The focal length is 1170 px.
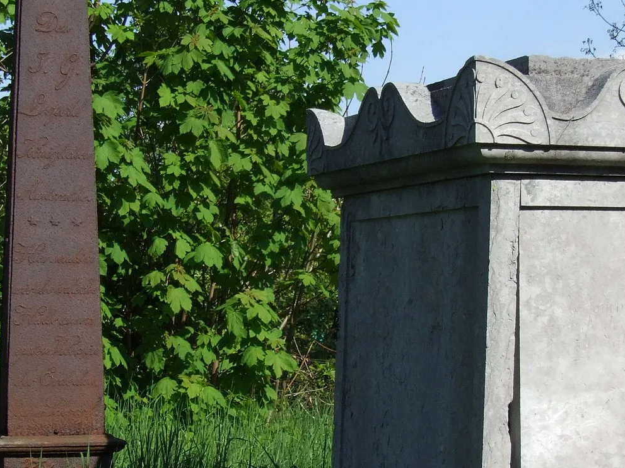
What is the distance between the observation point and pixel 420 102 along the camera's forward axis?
10.1ft

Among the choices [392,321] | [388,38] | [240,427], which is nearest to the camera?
[392,321]

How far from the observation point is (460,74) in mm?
2760

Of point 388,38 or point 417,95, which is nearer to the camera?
point 417,95

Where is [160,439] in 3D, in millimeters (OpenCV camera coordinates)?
(-674, 913, 5191)

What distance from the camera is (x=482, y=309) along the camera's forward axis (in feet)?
9.09

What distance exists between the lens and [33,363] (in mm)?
4143

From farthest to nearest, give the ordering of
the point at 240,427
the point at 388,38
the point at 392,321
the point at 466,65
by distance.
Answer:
the point at 388,38
the point at 240,427
the point at 392,321
the point at 466,65

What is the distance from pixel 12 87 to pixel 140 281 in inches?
111

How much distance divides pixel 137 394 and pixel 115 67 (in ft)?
6.42

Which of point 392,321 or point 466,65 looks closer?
point 466,65

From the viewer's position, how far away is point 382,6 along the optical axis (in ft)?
25.0

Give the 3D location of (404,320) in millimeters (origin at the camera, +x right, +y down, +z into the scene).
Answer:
(253, 238, 3202)

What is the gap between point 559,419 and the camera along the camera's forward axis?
280cm

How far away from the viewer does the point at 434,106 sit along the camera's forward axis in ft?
9.91

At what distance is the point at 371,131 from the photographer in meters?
3.24

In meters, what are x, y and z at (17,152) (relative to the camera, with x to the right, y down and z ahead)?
(-1.05, -0.29, 4.22)

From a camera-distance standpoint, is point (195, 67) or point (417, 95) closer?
point (417, 95)

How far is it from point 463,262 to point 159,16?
177 inches

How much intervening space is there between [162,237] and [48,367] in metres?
2.84

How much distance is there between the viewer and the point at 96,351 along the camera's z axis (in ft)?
13.9

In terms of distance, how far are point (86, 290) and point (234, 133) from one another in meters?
2.93

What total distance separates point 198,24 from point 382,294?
13.0ft
